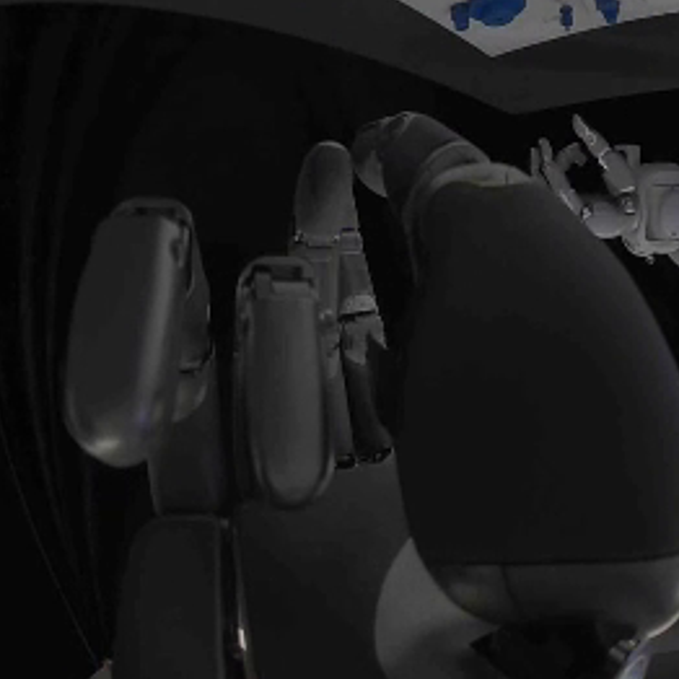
Seen from the camera, pixel [511, 94] lies at a depth of 55.7 centimetres.
Comparing how far pixel [581, 6] and pixel [602, 37] are from the camera, the farther is pixel [602, 37].
Pixel [441, 68] has a depth from the camera of 44.4 centimetres.
From the viewpoint of this photo, pixel [335, 16] is 30.0 centimetres away.
From pixel [402, 24] to pixel [511, 94] it is 37.5 centimetres.
In camera coordinates, pixel [522, 53] has a depth of 37.8 centimetres.
Pixel [402, 24] lies at roughly 32.0 centimetres from the camera.
